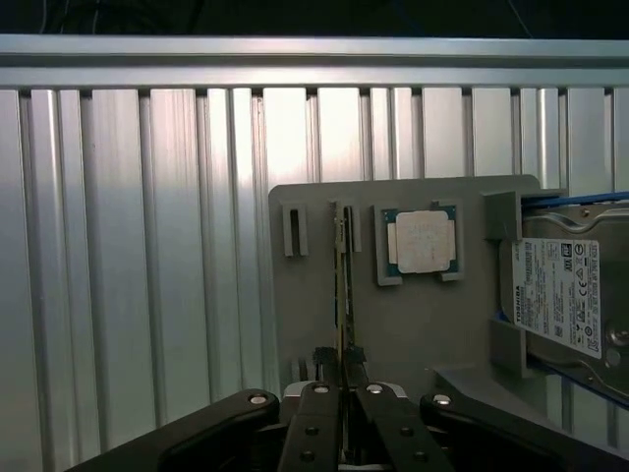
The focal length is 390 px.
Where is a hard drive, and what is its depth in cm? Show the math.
Location: (560, 295)
Opposite edges: (564, 206), (564, 375)
Size in the image = 375 - 206 = 169 px
Physical size ~ 10.0 cm
Distance = focal length * physical size / size in the image = 390 * 10.0 / 169 = 23.1 cm
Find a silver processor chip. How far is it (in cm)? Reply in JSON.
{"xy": [423, 241], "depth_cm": 27.2}
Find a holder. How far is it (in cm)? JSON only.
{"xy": [413, 334], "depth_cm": 28.6}
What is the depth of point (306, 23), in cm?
111.6
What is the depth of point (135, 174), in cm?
27.3
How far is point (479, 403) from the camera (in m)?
0.098
